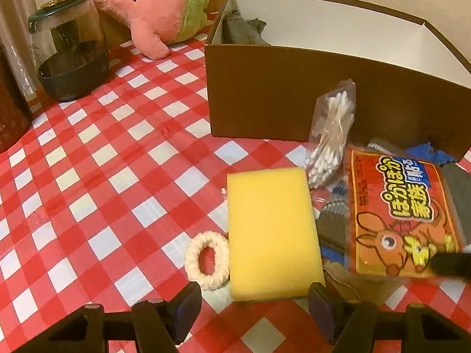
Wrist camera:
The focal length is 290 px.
How wide is the yellow sponge located at (x=273, y=232) where the fingers would close on it (cm)? Tell me briefly. Answer: Somewhere near 7 centimeters.
Report the depth value at the yellow sponge located at (x=273, y=232). [cm] Answer in a sentence. Answer: I'd estimate 22 centimeters.
Distance of the tabletop located at (x=81, y=187) from the lens (cm)? Answer in a sentence. Answer: The depth is 28 centimeters.
